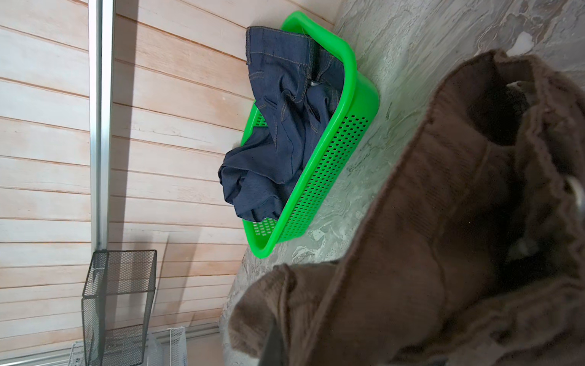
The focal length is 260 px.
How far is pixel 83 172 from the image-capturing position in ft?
1.69

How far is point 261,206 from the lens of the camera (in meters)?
0.51

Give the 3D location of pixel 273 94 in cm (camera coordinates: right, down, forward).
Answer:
(-3.4, -14.2, 44.1)

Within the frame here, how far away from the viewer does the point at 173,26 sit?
436 millimetres

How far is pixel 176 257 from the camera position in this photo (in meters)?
0.74

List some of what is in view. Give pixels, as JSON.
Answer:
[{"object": "open waist", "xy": [494, 203]}]

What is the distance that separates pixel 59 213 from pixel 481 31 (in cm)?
78.2

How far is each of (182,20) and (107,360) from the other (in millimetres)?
823

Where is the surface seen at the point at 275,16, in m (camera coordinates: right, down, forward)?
(-0.033, -0.292, 0.481)

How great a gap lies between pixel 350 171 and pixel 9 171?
0.63 metres

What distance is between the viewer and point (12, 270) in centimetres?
57.6

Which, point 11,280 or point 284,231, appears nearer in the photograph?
point 284,231

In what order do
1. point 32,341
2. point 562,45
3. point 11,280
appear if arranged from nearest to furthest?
point 562,45 → point 11,280 → point 32,341

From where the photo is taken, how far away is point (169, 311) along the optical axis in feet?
2.85

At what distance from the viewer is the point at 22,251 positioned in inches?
22.07

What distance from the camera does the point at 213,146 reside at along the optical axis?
58.5 centimetres

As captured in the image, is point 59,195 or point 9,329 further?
point 9,329

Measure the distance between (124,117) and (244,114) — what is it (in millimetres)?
232
